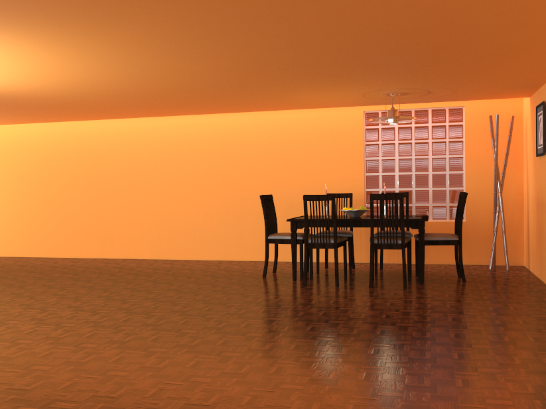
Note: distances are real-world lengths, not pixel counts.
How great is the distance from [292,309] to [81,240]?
4.32 meters

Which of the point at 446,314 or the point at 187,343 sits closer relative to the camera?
the point at 187,343

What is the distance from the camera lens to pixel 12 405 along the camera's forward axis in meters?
2.37

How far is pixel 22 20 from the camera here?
9.61 ft

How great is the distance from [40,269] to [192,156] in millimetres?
2175

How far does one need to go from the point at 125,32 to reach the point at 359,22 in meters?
1.25

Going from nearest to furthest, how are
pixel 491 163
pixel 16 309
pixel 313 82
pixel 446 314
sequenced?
pixel 446 314 → pixel 16 309 → pixel 313 82 → pixel 491 163

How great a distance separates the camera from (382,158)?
21.7 ft

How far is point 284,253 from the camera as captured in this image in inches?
272

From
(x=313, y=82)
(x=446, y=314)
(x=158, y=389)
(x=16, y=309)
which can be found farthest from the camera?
(x=313, y=82)

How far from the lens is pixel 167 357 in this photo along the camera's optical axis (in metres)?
3.01

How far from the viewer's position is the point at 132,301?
4.54 metres

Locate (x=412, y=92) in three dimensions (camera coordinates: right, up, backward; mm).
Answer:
(1268, 1020, -5356)

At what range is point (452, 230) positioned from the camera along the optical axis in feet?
21.0

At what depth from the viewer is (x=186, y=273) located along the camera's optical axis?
6.06 meters

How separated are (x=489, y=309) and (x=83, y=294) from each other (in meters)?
3.19

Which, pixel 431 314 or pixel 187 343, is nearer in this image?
pixel 187 343

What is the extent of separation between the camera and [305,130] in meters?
6.80

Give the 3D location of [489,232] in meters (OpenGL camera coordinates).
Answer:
(2.33, -0.30, -6.31)

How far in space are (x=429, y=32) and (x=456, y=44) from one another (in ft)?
1.22

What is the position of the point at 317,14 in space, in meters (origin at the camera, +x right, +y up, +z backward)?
(0.22, 0.94, -2.90)

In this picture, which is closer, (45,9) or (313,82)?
(45,9)

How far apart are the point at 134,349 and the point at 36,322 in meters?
1.07
